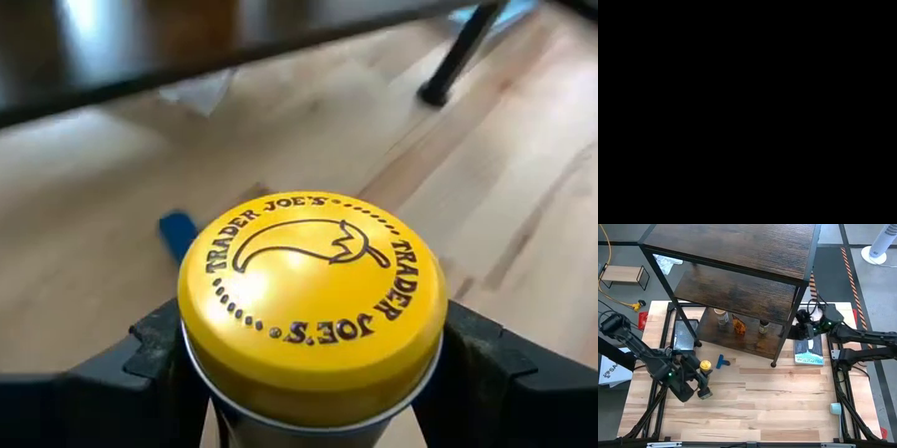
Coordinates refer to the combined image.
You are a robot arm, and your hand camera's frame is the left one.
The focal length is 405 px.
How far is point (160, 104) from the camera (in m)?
0.318
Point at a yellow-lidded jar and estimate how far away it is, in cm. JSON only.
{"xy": [312, 299], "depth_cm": 6.9}
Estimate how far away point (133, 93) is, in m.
0.181
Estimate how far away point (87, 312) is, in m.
0.227
